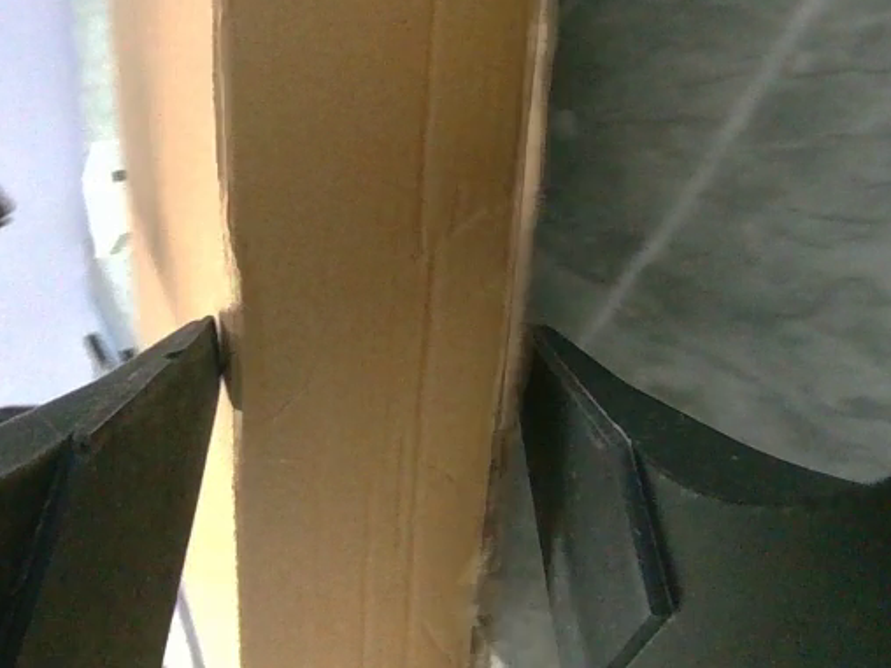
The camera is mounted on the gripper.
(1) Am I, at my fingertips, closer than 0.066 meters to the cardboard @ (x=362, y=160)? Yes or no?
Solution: Yes.
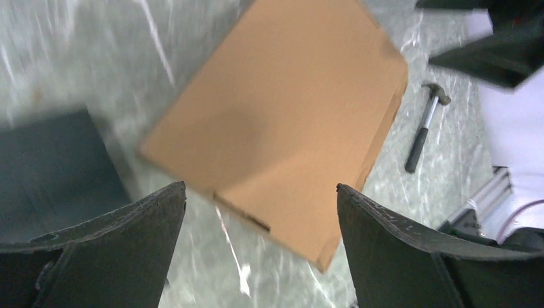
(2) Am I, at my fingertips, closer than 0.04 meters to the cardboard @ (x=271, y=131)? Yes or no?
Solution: No.
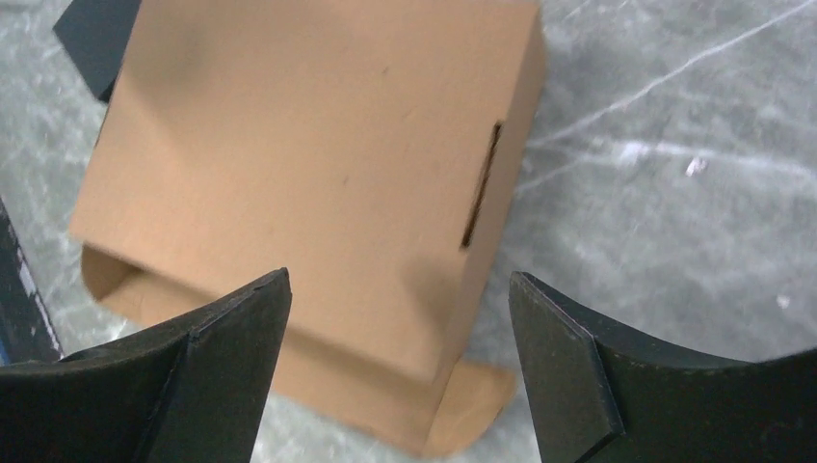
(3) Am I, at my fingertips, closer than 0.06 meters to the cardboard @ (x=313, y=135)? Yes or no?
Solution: No.
